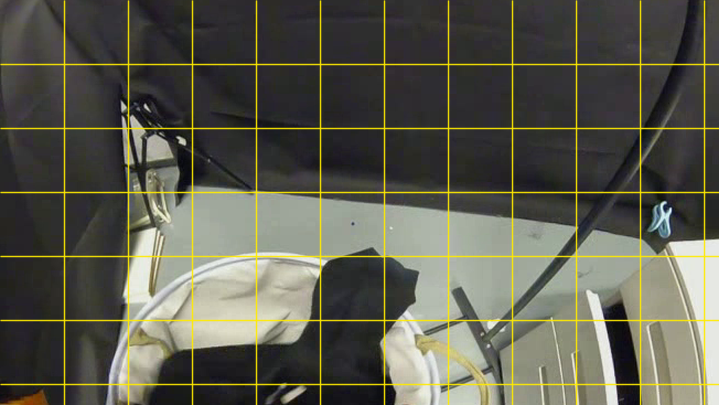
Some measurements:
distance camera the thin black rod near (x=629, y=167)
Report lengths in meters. Somewhere near 0.311 m.
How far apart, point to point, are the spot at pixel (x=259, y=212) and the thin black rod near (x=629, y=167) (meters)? That's roughly 0.935 m.
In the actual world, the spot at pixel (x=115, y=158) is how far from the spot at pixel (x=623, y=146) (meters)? About 1.375 m apart.
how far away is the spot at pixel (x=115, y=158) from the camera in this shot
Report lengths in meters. 0.807 m, roughly.
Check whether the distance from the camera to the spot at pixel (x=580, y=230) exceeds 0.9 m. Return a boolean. false
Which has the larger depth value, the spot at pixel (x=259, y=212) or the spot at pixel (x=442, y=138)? The spot at pixel (x=259, y=212) is deeper.
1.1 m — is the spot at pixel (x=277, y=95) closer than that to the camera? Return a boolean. true
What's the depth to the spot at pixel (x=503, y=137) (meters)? Looks like 0.807 m.
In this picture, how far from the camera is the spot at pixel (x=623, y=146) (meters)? I'd say 0.727 m.
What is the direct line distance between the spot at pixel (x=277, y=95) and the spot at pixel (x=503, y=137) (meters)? roughly 0.553 m
